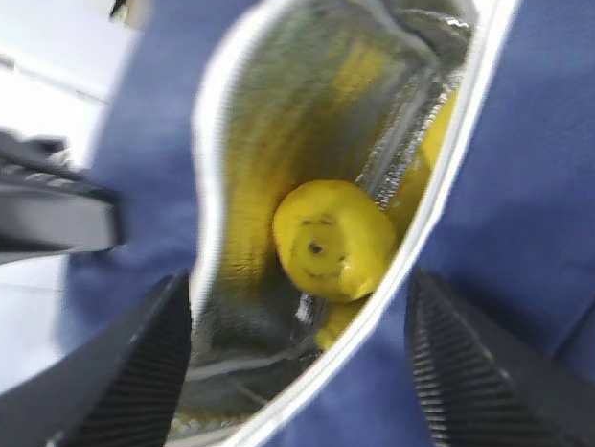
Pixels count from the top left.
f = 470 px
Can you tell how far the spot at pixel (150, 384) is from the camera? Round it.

roughly 9 centimeters

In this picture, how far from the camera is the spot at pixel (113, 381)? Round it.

roughly 8 centimeters

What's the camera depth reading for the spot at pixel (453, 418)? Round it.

roughly 9 centimeters

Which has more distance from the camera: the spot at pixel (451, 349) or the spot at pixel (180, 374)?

the spot at pixel (180, 374)

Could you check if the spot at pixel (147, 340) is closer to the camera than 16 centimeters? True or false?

true

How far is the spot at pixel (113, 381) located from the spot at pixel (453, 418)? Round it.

roughly 6 centimeters

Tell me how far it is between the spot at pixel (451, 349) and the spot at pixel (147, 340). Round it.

roughly 6 centimeters

